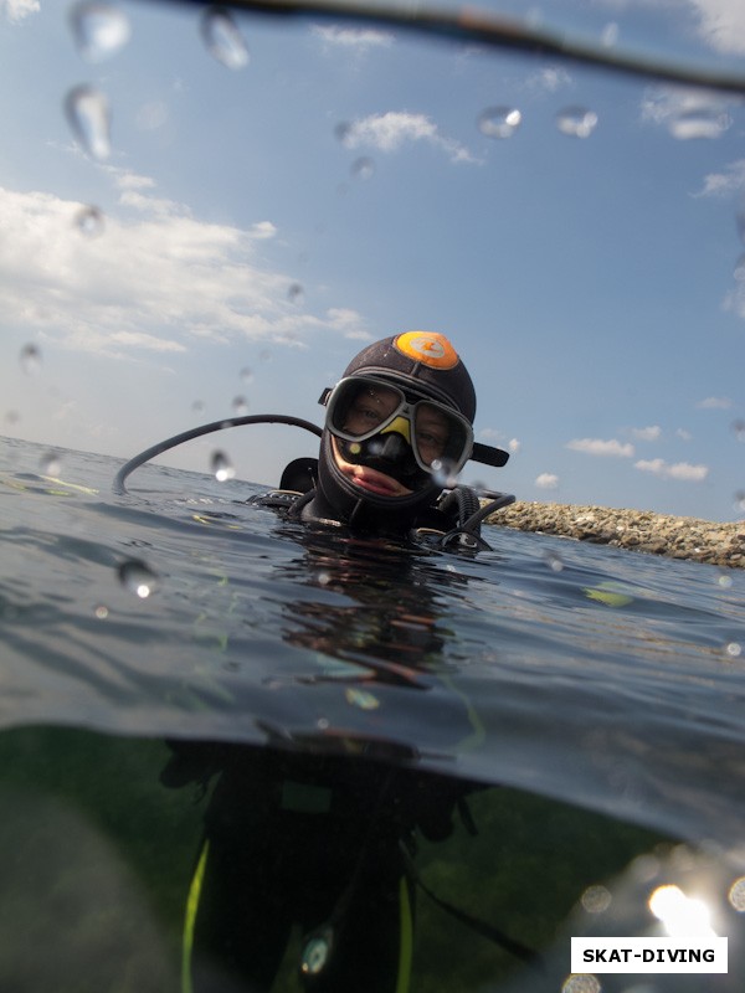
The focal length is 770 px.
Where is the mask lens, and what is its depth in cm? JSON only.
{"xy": [381, 415], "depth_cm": 93.1}
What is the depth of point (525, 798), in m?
0.397
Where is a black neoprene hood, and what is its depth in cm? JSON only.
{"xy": [420, 368], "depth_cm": 93.4}
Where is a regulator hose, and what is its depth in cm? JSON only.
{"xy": [206, 431], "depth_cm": 112.5}
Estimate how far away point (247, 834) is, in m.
0.381
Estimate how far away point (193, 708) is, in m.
0.408
